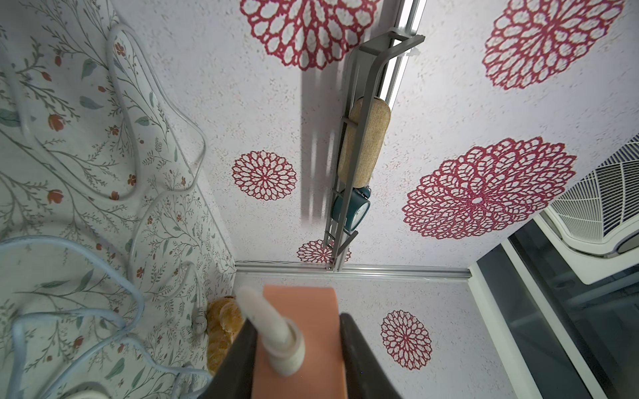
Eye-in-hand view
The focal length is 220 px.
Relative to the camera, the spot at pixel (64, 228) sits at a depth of 24 cm.
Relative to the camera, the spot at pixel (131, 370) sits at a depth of 34 cm.
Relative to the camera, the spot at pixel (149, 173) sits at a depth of 37 cm.
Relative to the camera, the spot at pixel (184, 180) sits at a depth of 47 cm.
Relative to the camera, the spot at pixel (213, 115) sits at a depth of 46 cm.
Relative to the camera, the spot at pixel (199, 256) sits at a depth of 54 cm.
